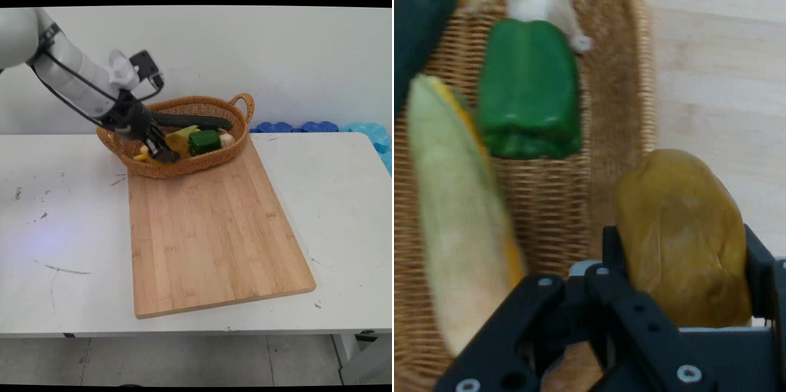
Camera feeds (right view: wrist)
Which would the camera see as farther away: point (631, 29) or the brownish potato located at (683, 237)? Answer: point (631, 29)
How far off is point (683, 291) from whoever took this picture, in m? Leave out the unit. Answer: 0.148
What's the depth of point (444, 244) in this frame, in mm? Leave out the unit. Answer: 269
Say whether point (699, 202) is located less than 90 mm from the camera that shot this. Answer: No
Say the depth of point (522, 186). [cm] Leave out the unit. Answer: 33.5
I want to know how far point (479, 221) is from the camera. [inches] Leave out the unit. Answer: 10.9
